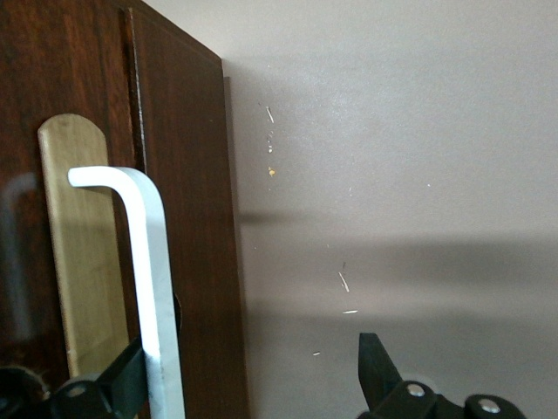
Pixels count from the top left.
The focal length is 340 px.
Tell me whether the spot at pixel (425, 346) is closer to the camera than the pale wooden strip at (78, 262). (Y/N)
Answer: N.
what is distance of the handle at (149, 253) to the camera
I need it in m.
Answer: Somewhere near 0.125 m.
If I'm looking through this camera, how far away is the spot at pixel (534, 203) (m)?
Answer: The depth is 0.221 m.
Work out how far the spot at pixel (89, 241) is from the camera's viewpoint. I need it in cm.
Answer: 13.7 cm, roughly.
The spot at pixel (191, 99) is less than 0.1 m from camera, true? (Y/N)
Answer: N.
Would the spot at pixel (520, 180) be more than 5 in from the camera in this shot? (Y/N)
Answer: Y.
